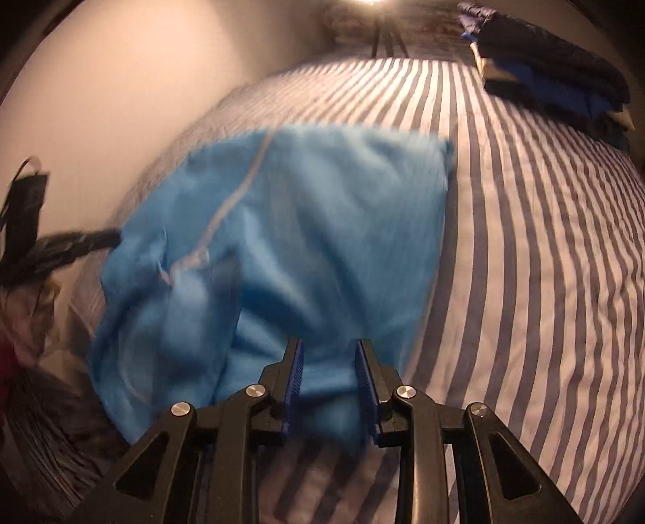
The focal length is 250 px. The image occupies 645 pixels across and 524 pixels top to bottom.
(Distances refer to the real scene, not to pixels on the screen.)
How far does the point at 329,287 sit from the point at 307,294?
0.044 ft

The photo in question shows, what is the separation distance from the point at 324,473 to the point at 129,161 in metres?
0.56

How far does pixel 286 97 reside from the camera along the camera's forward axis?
1.242 feet

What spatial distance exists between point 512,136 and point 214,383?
38.9 centimetres

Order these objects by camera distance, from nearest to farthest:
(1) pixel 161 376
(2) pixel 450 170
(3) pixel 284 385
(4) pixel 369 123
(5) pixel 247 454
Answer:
(5) pixel 247 454
(3) pixel 284 385
(1) pixel 161 376
(2) pixel 450 170
(4) pixel 369 123

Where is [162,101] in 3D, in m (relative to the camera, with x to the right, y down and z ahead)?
(-0.338, -0.367, 0.334)

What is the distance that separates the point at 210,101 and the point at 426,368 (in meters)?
0.67

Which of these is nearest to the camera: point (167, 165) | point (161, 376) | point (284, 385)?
point (284, 385)

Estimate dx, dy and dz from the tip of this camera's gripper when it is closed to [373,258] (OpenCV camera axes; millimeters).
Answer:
(28, -48, 16)

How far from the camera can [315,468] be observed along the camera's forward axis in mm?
115

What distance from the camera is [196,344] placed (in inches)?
5.21

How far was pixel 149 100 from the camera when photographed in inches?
12.07

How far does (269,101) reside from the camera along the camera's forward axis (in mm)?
389

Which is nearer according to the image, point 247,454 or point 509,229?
point 247,454

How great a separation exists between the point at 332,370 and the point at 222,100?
66.2 centimetres

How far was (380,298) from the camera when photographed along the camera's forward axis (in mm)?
136

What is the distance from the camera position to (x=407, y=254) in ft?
0.47

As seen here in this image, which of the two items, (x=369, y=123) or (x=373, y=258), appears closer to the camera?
(x=373, y=258)

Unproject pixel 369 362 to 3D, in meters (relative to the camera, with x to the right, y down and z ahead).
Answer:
(0.018, 0.034, 0.093)

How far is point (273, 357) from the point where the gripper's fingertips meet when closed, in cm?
3.3

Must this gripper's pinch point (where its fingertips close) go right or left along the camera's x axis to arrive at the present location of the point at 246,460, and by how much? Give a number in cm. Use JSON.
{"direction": "left", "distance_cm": 2.1}

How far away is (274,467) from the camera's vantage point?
120 mm

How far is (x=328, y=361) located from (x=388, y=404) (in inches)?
2.61

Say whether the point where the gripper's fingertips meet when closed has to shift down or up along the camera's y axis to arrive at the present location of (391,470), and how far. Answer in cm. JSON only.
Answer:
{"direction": "down", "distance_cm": 6.9}

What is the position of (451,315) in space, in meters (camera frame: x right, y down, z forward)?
(0.078, 0.023, 0.135)

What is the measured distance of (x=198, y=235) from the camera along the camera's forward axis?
0.18 meters

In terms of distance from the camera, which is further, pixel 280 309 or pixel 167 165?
pixel 167 165
